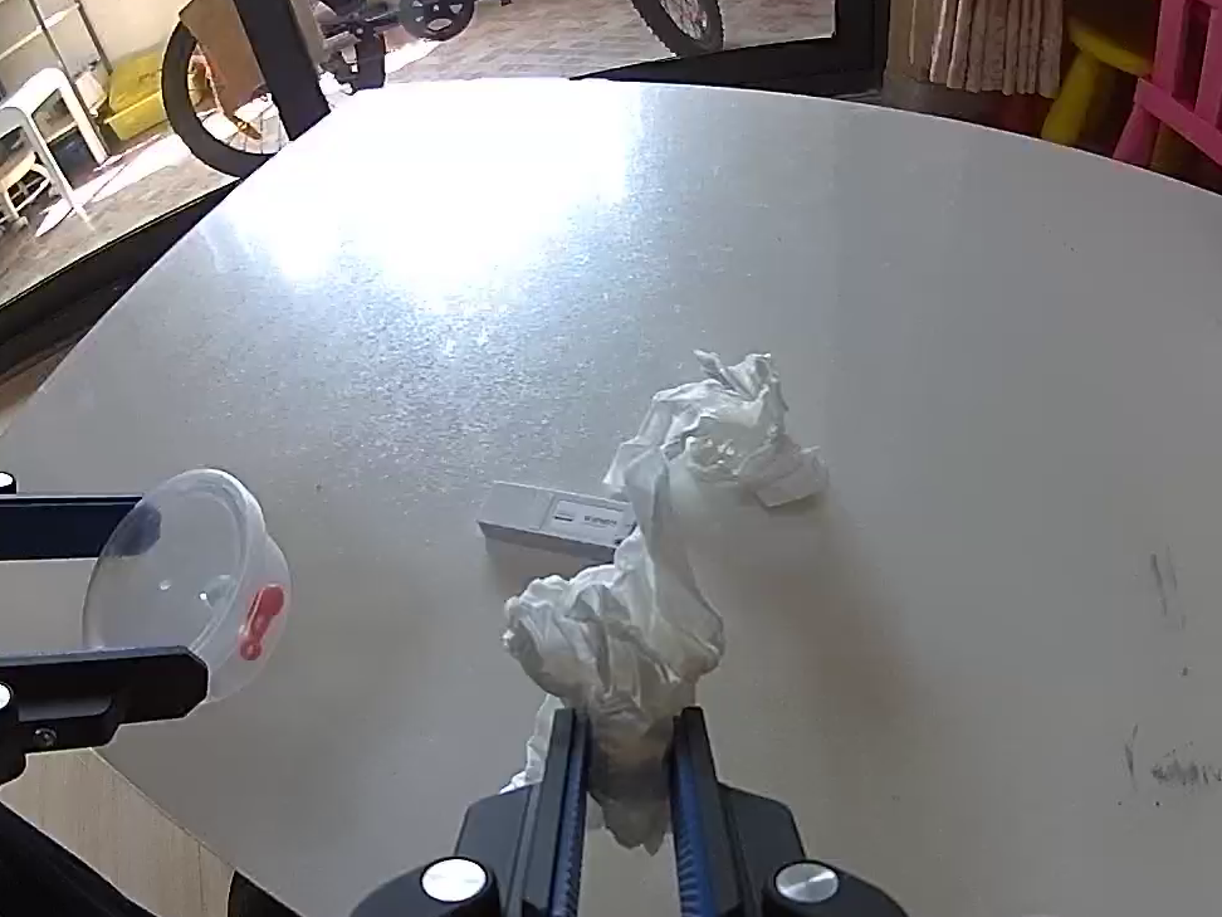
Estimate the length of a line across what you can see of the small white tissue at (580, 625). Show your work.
Physical size ≈ 3.5 cm
Edges: (508, 602), (711, 667)
Size in pixels = √((711 − 508)² + (667 − 602)²) = 213 px
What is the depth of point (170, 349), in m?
0.400
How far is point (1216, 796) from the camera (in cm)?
18.4
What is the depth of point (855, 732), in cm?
22.1
